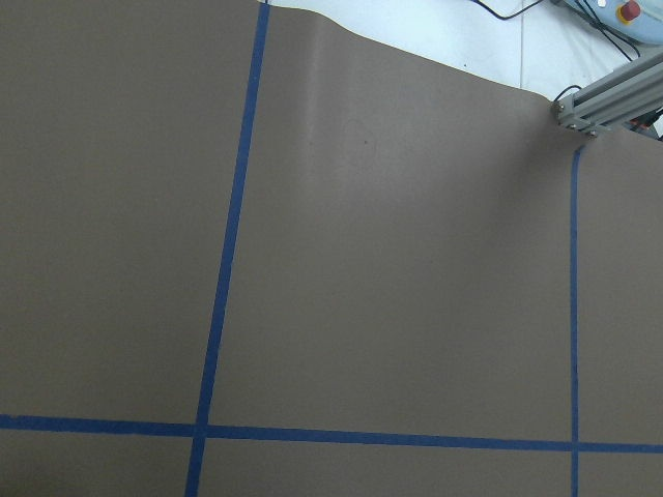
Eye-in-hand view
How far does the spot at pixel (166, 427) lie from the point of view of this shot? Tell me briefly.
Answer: It's about 38.2 centimetres away.
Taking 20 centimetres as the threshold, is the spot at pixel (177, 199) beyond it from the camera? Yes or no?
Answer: yes
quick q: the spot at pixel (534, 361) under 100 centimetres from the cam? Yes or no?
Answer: yes
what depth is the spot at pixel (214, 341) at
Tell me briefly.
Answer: Approximately 40.6 centimetres.
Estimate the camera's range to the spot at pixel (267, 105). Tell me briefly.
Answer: The camera is 45.6 centimetres from the spot at pixel (267, 105).
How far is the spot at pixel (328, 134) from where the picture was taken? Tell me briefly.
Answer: Depth: 47.4 centimetres.
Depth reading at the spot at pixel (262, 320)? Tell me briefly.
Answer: I'd say 42.3 centimetres.
